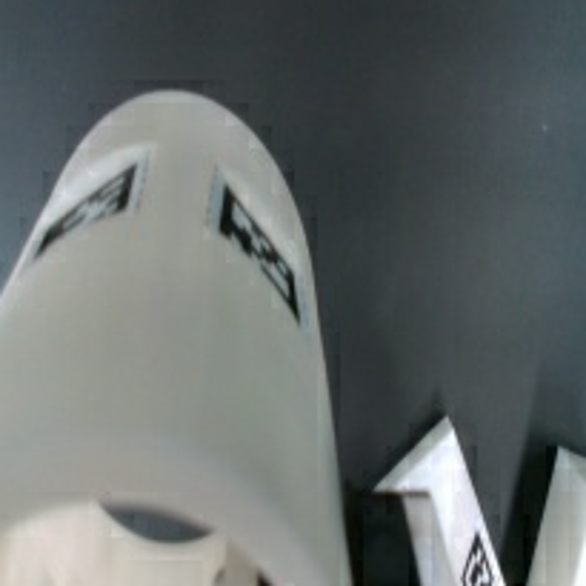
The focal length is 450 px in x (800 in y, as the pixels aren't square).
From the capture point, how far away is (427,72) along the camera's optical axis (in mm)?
217

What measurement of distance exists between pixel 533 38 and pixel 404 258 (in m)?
0.09

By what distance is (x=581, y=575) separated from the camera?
22.1 centimetres

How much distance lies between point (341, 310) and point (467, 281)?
65 mm

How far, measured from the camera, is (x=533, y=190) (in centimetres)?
22.6

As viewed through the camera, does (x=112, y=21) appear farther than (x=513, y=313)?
No

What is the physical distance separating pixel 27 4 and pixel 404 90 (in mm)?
177

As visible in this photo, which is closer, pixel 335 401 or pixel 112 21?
pixel 112 21

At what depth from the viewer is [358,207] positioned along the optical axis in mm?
225

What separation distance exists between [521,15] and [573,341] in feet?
0.33

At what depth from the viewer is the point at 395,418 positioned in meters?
0.24

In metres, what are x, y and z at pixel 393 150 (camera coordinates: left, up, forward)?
(-0.049, 0.040, 0.222)

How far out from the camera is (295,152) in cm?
22.1

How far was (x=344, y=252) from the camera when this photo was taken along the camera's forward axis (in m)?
0.23

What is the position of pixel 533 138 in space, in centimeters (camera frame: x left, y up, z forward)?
(-11.9, 4.3, 22.3)

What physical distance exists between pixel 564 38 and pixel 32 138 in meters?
0.26

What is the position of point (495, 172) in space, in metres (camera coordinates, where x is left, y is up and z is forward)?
(-0.101, 0.034, 0.225)

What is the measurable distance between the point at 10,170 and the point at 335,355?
0.17m

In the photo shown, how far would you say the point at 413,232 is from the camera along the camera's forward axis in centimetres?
22.8

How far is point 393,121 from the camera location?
8.65 inches
